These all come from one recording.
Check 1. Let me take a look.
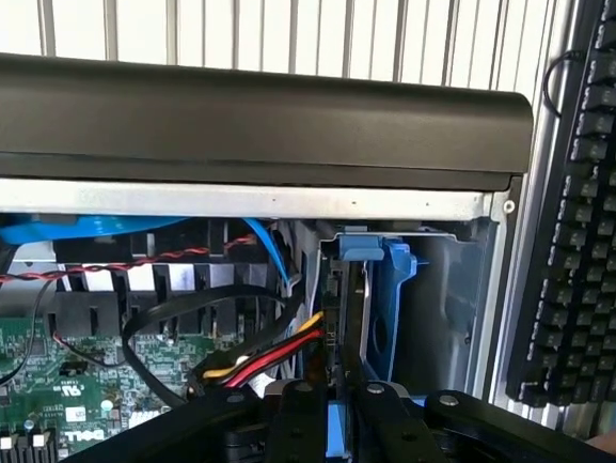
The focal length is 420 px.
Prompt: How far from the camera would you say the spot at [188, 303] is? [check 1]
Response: Approx. 7.4 inches.

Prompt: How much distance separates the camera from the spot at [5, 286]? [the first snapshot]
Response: Approx. 11.3 inches.

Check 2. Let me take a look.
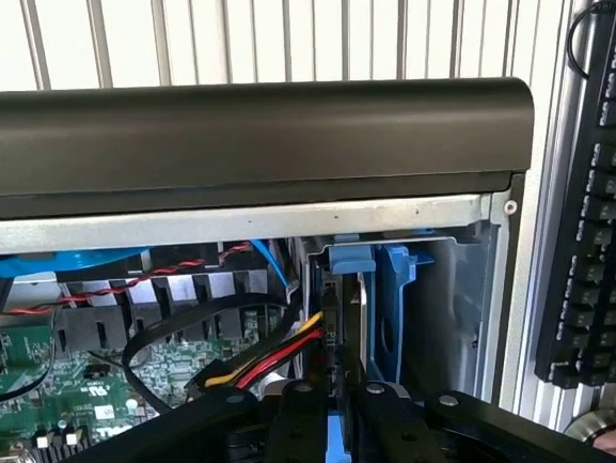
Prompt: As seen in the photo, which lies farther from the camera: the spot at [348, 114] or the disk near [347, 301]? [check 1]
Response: The disk near [347, 301].

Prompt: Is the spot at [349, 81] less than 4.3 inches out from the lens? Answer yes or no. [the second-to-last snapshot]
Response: No.

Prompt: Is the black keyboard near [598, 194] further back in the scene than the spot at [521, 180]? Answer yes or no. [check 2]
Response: Yes.

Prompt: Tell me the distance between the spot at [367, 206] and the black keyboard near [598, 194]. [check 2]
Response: Approx. 10.2 inches.

